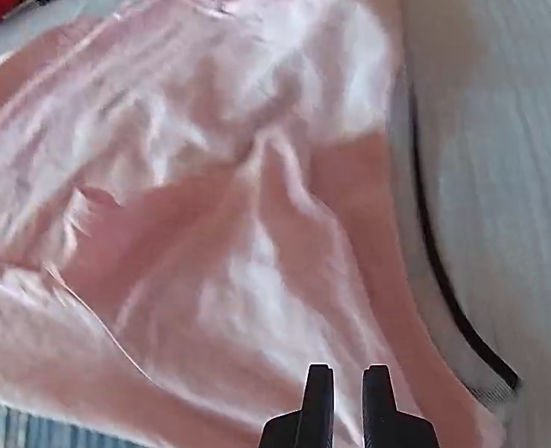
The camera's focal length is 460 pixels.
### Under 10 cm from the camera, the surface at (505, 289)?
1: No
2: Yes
1

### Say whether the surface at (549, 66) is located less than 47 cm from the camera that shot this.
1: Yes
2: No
1

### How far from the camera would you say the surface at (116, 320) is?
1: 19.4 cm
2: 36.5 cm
1

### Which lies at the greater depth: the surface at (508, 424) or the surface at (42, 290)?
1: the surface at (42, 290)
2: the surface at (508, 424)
1

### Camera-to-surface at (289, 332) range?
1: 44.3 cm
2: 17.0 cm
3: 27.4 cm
2

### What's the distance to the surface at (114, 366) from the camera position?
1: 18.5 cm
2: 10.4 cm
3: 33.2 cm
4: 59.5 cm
1

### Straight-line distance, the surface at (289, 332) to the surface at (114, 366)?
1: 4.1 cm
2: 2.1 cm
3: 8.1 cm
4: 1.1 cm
3

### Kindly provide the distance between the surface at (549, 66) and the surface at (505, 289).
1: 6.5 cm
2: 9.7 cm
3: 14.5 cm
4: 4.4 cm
3

